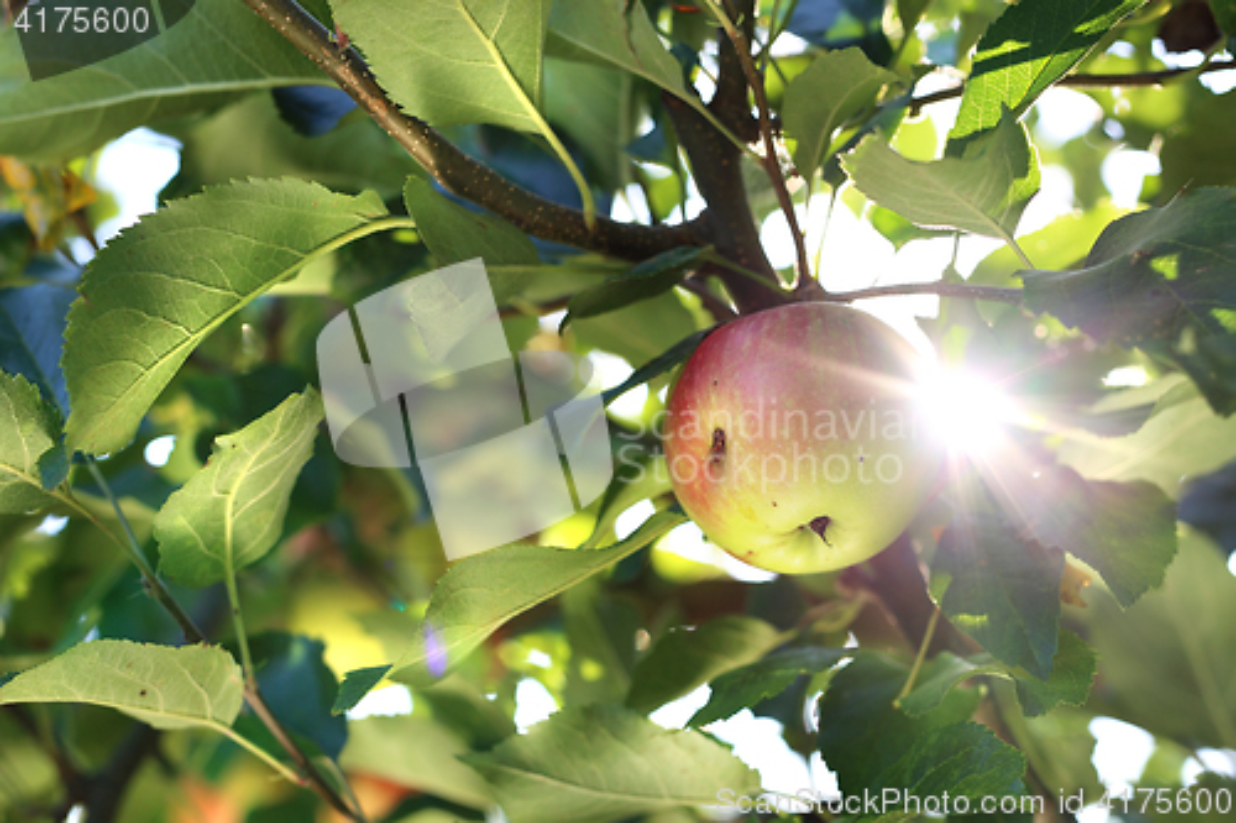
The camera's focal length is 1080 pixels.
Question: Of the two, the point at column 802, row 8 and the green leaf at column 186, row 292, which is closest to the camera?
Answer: the green leaf at column 186, row 292

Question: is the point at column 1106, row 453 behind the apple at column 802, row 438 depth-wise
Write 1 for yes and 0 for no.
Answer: 1

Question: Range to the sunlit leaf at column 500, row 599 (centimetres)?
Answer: 27.3 centimeters

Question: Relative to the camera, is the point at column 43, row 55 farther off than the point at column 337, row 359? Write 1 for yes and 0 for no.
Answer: 0

